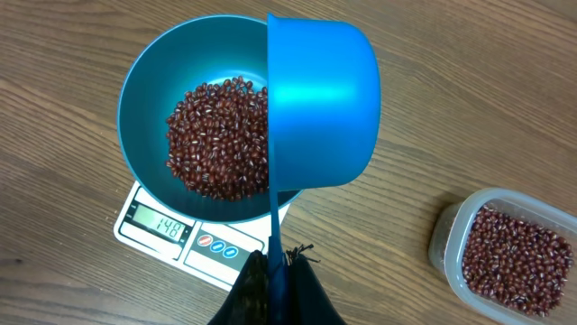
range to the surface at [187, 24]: 23.3cm
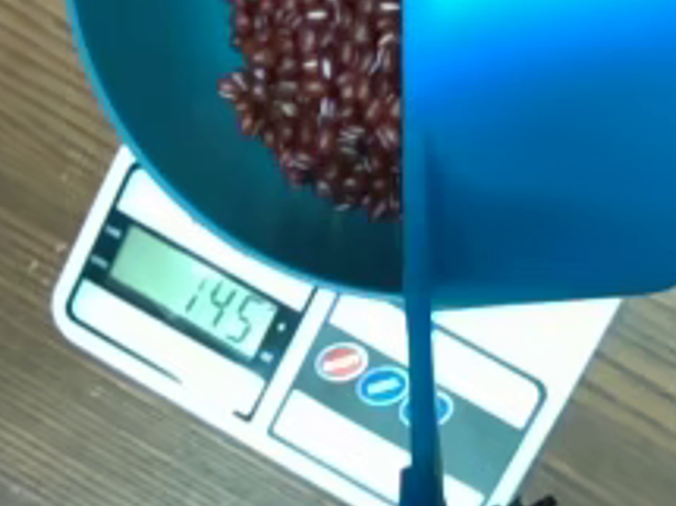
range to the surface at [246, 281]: 31.2cm
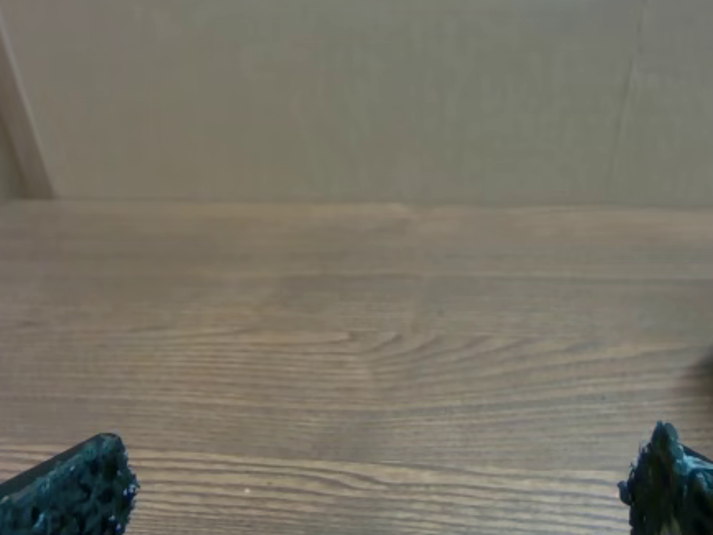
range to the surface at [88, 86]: 62.3cm
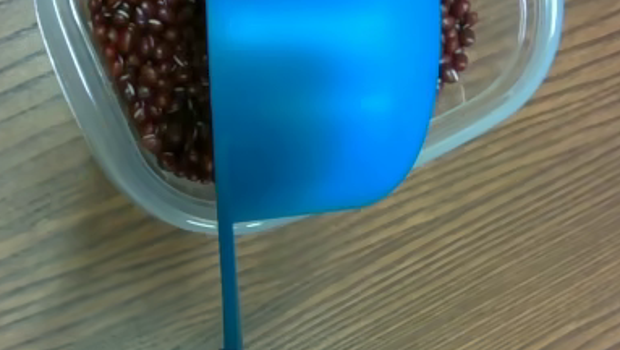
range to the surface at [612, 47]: 29.6cm
